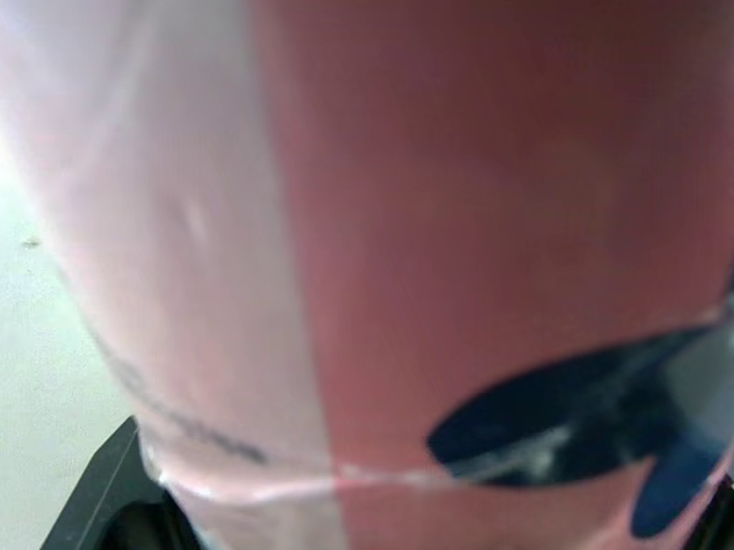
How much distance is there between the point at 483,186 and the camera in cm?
10.0

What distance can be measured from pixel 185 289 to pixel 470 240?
58 millimetres

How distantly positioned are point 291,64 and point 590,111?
0.142 ft

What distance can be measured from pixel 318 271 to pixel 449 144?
31 millimetres

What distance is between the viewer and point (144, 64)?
11.8 centimetres

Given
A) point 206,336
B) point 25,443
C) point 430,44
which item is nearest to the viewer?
point 430,44

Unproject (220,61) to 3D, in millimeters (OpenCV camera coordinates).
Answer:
(-24, -35, 86)

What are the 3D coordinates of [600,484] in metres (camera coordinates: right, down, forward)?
(0.033, 0.030, 0.073)

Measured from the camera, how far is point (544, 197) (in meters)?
0.09

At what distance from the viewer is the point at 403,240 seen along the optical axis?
0.339 ft

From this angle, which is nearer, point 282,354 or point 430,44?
point 430,44

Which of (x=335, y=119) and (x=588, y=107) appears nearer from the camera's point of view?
(x=588, y=107)

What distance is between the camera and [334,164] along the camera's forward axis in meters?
0.11

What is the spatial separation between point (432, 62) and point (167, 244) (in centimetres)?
6.5

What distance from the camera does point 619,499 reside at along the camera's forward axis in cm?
7.6

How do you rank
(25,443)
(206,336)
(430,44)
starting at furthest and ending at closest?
(25,443), (206,336), (430,44)

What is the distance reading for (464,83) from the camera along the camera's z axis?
0.07 metres

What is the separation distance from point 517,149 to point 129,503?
72 millimetres

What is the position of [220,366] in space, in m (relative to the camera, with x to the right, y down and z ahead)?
(-0.025, 0.016, 0.090)

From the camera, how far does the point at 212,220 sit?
86 mm

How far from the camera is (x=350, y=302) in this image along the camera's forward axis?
96 millimetres

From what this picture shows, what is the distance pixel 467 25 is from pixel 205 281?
2.27 inches

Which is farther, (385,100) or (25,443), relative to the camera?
(25,443)
